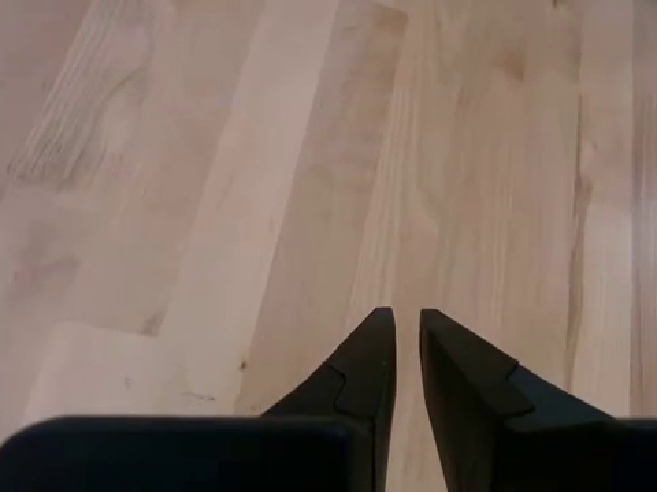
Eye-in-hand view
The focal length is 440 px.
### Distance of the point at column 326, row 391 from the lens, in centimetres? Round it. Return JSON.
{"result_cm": 6}

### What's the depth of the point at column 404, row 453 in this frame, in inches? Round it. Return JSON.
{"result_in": 9}

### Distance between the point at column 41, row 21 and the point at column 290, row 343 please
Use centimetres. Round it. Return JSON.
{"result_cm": 23}

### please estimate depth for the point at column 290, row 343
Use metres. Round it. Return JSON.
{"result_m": 0.24}

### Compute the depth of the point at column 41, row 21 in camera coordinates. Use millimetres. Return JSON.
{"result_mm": 271}

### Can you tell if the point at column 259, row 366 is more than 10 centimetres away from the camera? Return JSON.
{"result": true}

